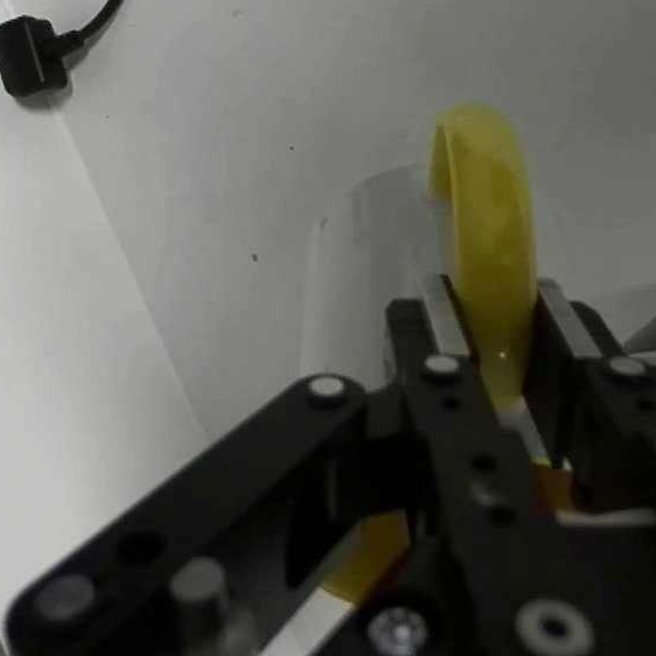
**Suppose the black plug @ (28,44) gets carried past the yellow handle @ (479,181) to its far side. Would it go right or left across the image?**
Right.

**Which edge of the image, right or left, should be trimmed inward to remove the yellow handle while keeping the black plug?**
Right.

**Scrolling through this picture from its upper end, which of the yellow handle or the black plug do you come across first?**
The black plug.

